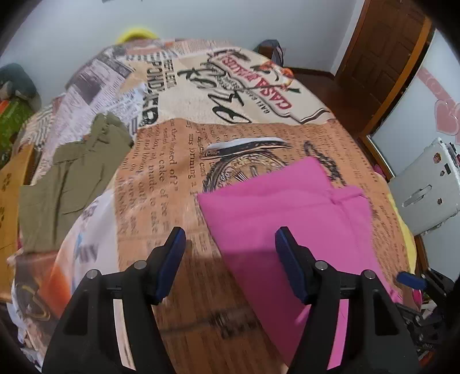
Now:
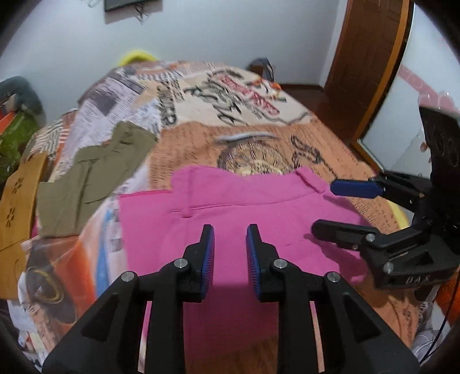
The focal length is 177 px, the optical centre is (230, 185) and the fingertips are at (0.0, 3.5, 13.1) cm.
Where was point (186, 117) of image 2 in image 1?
[170, 112]
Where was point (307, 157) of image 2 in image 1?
[323, 171]
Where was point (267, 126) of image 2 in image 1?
[274, 126]
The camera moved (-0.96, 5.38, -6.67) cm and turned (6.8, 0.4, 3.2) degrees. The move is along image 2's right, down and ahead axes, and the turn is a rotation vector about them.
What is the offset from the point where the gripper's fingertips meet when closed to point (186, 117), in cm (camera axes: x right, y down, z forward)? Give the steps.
In image 1: (170, 112)
Lens distortion: large, but it mostly cancels out here
With the camera's turn undone = (170, 112) rotated by (-6.8, -0.4, -3.2) degrees = (168, 139)
Disparity in y = 139 - 117 = 22 px
Pixels from centre = 139 - 185 = -46 px
Depth = (focal length × move down - pixels from centre × move ahead) / disparity = (177 × 5.38 - (-46) × (-6.67)) / 22 = (952.26 - 306.82) / 22 = 645.44 / 22 = 29.3 cm
Right of the camera ≈ -8.0 cm
Down from the camera ≈ -12.1 cm
From the fingertips = (right, down, depth) - fingertips = (-8.0, -12.1, 29.3) - (0.0, 3.5, 13.1) = (-8.0, -15.6, 16.2) cm
Between the fingers? no
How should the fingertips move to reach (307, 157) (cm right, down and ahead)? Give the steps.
In image 1: (323, 171)
Lens distortion: large, but it mostly cancels out here
With the camera's turn undone = (323, 171) rotated by (-6.8, -0.4, -3.2) degrees = (321, 187)
Disparity in y = 187 - 157 = 30 px
Pixels from centre = 187 - 185 = 2 px
Depth = (focal length × move down - pixels from centre × move ahead) / disparity = (177 × 5.38 - 2 × (-6.67)) / 30 = (952.26 - (-13.34)) / 30 = 965.6 / 30 = 32.2 cm
Right of the camera ≈ 15.1 cm
Down from the camera ≈ -5.4 cm
From the fingertips = (right, down, depth) - fingertips = (15.1, -5.4, 32.2) - (0.0, 3.5, 13.1) = (15.1, -8.9, 19.1) cm
Between the fingers? no
